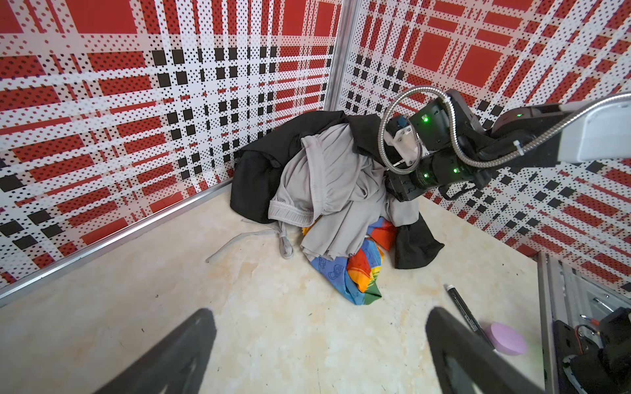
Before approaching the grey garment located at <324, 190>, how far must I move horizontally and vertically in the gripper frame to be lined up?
right by 1.4 centimeters / down by 9.5 centimeters

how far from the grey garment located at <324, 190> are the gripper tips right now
about 33.2 centimeters

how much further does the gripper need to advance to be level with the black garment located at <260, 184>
about 36.8 centimeters

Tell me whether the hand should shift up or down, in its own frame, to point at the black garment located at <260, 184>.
down

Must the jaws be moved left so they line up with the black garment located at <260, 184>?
yes

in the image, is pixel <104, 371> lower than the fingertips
yes

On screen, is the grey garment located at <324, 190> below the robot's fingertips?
no

